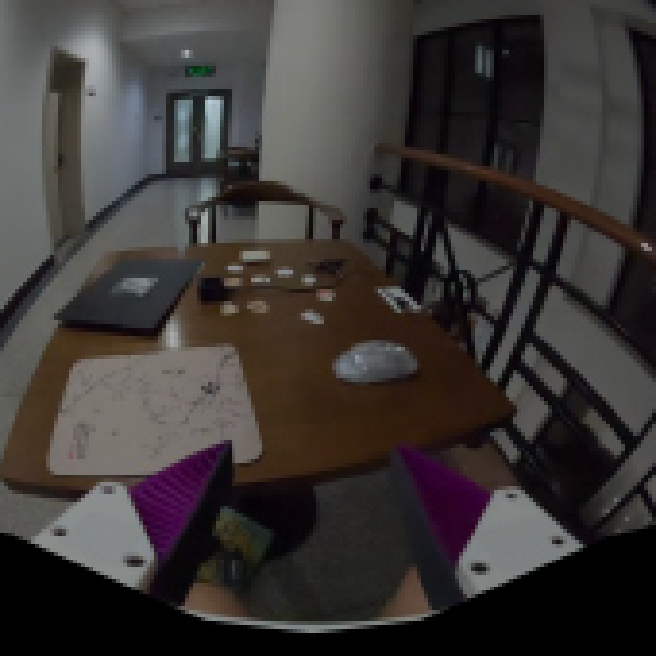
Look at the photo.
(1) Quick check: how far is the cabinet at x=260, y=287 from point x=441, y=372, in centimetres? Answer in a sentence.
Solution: This photo doesn't show any cabinet.
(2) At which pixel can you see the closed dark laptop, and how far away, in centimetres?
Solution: x=125, y=291, 57.9 centimetres
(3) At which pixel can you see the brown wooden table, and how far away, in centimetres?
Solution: x=268, y=391, 43.0 centimetres
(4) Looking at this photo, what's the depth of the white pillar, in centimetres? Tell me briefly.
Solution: About 129.1 centimetres.
